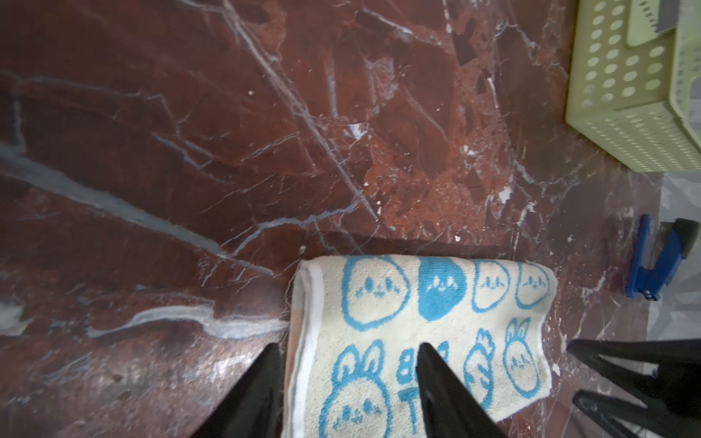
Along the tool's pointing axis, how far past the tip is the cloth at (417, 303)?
Approximately 6.2 centimeters.

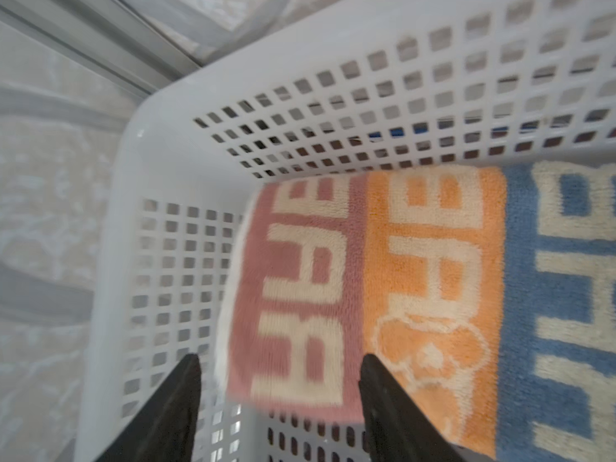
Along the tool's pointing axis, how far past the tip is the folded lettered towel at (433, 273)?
Approximately 5.0 centimeters.

